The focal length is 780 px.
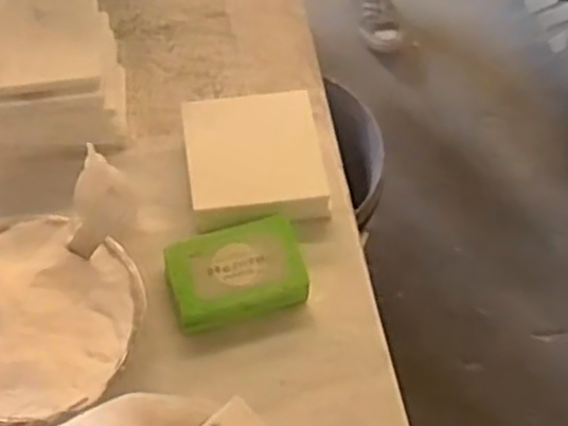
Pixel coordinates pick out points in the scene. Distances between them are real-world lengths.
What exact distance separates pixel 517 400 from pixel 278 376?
3.676 ft

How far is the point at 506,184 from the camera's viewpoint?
71.80 inches

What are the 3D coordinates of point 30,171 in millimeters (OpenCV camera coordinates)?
(-207, -33, 621)

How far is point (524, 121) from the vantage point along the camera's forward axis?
1.790 m

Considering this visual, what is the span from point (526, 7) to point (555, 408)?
2.898 feet

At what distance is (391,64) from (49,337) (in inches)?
59.29

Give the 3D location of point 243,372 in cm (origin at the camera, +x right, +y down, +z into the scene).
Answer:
(-2.9, 11.0, 52.3)

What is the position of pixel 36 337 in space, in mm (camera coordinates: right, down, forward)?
(-164, 83, 499)

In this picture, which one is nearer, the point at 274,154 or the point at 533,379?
the point at 274,154

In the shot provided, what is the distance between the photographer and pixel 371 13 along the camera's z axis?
1.816 metres

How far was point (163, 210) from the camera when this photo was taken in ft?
1.942

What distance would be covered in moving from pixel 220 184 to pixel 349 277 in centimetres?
11.7

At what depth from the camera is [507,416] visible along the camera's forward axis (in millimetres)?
1520

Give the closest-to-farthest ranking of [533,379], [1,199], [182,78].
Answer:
1. [1,199]
2. [182,78]
3. [533,379]

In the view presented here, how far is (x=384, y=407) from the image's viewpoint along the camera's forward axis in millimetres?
516

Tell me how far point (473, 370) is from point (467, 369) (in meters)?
0.011

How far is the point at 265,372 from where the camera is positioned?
0.526 meters

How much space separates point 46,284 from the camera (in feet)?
1.720

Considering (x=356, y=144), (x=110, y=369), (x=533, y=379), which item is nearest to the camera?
(x=110, y=369)

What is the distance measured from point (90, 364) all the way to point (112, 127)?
194 mm

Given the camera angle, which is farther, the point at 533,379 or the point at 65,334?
the point at 533,379

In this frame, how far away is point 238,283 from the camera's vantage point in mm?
535

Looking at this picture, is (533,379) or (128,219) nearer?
(128,219)
